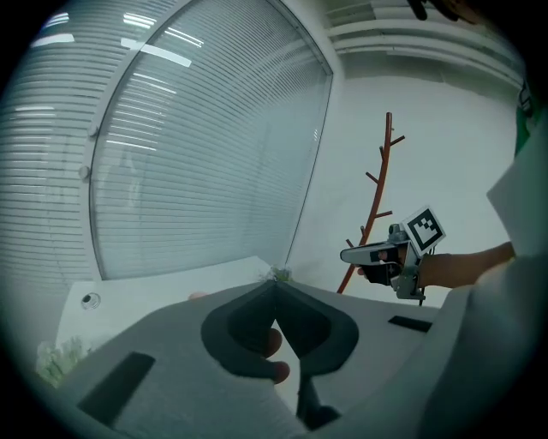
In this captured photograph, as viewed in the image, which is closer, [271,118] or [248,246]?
[271,118]

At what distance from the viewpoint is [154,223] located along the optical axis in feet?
1.074

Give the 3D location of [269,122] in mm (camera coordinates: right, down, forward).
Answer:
(-22, -451, 529)

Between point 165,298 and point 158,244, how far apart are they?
179 mm

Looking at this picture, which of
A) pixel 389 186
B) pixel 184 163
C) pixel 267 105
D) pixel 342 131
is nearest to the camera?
pixel 184 163

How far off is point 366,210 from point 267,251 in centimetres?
70.9

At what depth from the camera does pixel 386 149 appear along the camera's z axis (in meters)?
0.499

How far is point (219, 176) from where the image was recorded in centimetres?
45.4

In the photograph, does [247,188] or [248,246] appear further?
[248,246]

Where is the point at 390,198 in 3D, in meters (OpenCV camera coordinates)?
(0.748, -0.124, 0.664)

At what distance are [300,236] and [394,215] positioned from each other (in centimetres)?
68.1

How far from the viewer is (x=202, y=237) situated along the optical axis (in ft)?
1.550

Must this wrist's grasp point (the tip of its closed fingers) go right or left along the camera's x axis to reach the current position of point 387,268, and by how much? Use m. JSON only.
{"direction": "right", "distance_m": 0.218}

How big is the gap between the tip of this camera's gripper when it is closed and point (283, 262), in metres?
0.983

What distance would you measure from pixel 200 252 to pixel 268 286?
1.623 feet

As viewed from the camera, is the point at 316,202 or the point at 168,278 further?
the point at 316,202

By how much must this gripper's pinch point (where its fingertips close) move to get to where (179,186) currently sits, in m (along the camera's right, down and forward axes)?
(-0.314, -0.155, 0.250)

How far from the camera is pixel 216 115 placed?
14.25 inches

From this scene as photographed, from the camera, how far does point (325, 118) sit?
0.859 m

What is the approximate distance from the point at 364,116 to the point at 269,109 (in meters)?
0.779

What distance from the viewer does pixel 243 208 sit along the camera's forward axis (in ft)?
1.919

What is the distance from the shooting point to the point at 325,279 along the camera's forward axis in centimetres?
89.4

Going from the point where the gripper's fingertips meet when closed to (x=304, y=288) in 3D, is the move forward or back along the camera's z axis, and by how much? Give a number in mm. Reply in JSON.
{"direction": "back", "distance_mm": 21}

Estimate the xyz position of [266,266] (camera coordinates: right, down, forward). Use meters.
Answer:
(-0.037, 0.254, 0.650)

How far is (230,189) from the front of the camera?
19.95 inches

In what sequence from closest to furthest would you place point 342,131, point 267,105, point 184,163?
point 184,163, point 267,105, point 342,131

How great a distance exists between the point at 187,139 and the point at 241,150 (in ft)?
0.684
